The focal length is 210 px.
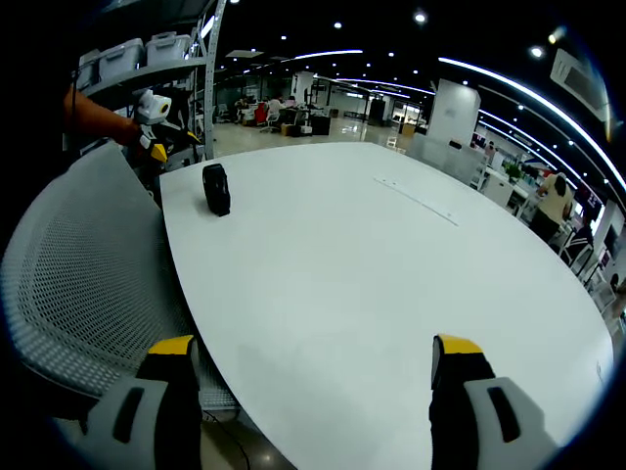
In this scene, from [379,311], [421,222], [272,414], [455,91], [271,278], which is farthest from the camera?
[455,91]

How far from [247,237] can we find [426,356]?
0.313 metres

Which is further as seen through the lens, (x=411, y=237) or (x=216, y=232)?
(x=411, y=237)

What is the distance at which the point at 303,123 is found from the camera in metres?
4.181

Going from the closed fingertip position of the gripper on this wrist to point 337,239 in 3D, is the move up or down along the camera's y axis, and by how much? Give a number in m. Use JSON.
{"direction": "up", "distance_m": 0.067}

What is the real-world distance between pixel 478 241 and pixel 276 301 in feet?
1.654

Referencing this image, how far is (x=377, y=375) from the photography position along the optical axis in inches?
6.93

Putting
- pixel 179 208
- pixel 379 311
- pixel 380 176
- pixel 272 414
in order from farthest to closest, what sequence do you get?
pixel 380 176, pixel 179 208, pixel 379 311, pixel 272 414

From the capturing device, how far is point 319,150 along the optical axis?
2.739 feet

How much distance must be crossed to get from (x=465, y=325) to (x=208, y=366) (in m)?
0.332

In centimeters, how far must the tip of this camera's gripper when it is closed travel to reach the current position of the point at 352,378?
9.4

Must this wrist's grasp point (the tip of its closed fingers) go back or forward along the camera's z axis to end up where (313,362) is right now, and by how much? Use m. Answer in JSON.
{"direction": "forward", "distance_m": 0.059}

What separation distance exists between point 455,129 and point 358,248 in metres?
5.309

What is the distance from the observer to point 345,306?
244mm

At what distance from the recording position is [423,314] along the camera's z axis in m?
0.241

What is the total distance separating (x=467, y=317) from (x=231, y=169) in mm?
675

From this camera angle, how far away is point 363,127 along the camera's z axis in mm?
4982

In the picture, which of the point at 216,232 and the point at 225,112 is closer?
the point at 216,232

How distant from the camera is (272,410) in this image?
0.457 ft

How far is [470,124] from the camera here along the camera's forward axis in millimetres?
3211

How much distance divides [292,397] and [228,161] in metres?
0.701

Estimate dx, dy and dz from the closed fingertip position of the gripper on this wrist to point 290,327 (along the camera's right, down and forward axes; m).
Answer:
(-0.032, 0.033, 0.089)

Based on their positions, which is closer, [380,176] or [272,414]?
[272,414]

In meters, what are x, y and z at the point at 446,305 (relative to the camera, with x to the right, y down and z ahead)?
(0.193, 0.095, 0.254)

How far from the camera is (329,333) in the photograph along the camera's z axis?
0.214m

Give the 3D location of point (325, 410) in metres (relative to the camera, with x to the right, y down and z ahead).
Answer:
(0.008, 0.156, 0.145)

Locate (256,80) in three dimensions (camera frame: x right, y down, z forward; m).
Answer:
(-1.859, -5.028, 4.797)
